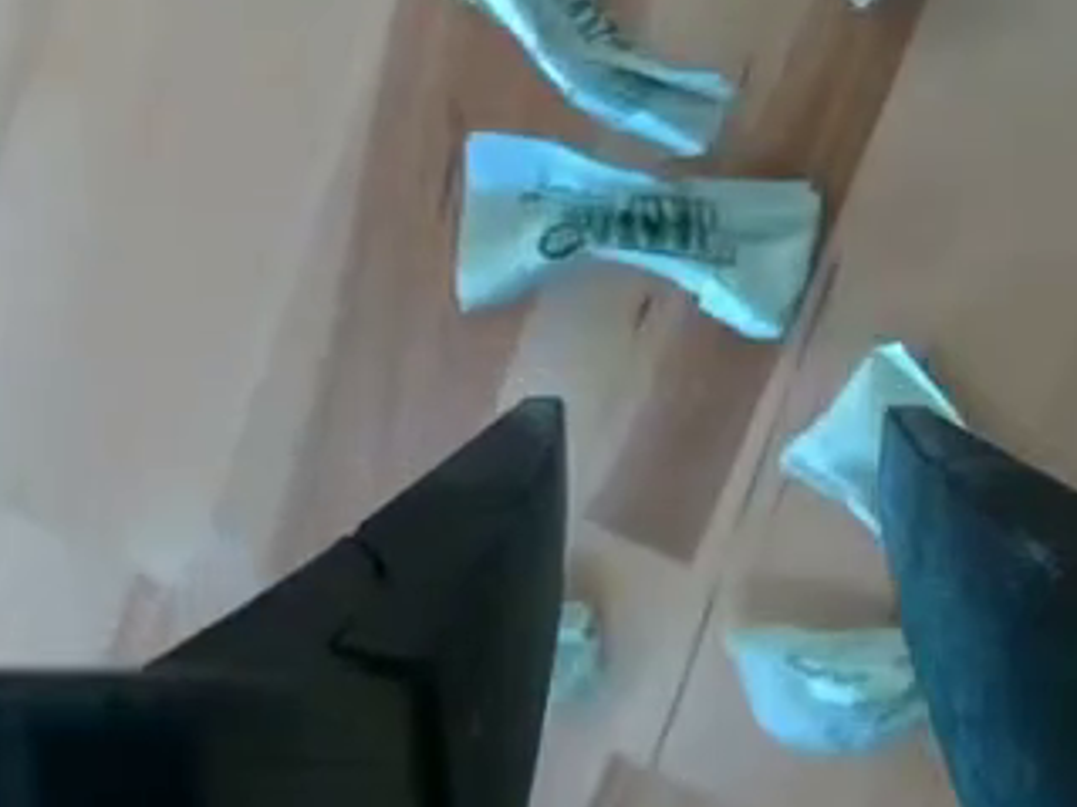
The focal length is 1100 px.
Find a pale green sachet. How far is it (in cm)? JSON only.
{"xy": [633, 234], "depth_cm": 18.7}
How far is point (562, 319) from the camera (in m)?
0.198
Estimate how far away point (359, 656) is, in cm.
6.0
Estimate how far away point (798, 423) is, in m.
0.193
